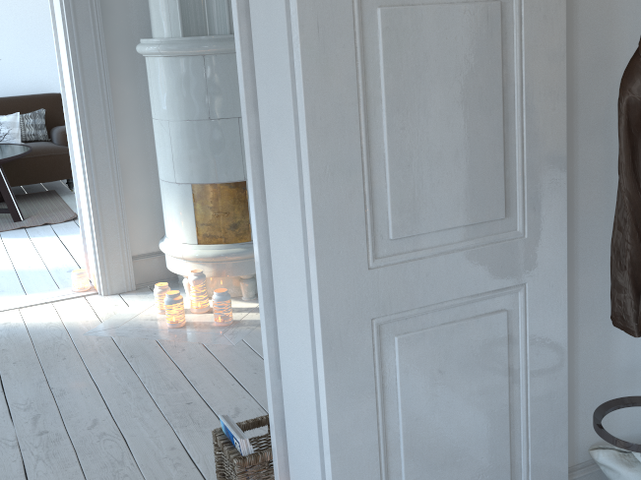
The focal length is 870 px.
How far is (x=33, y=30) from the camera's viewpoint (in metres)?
8.14

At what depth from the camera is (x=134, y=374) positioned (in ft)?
12.2

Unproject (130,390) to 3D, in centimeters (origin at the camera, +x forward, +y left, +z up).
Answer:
(355, 75, -60)

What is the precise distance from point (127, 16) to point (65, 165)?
3243 mm

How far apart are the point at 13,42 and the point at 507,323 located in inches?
281

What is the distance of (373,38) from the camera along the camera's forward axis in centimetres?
178

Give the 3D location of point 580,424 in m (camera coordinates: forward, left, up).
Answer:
(2.35, -0.71, -0.50)

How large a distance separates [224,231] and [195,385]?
1.07 meters

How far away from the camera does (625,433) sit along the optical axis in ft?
7.99

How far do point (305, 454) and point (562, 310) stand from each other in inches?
28.4

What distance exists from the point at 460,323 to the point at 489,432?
1.01ft

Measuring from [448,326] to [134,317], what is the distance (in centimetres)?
271

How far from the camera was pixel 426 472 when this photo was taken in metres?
2.06

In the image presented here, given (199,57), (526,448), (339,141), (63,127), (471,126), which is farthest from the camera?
(63,127)

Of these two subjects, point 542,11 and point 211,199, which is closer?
point 542,11

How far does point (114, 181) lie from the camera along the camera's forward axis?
4.69m

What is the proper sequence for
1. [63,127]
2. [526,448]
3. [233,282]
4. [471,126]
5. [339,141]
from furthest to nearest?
[63,127] > [233,282] > [526,448] > [471,126] > [339,141]

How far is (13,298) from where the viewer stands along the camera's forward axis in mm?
4844

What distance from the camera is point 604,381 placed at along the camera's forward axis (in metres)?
2.36

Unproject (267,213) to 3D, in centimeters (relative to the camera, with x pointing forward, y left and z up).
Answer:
(215, 13, 6)

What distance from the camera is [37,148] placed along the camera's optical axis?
7526mm

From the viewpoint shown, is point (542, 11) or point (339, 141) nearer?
point (339, 141)
